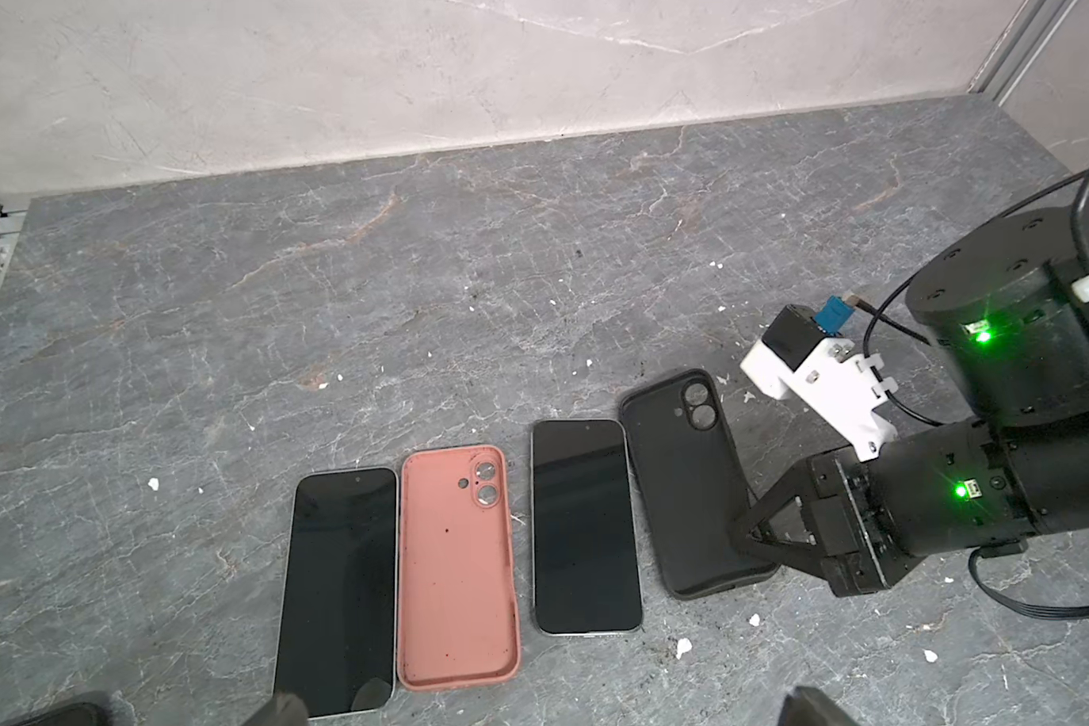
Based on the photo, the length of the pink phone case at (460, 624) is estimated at 152 mm.
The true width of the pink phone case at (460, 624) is 76 mm.
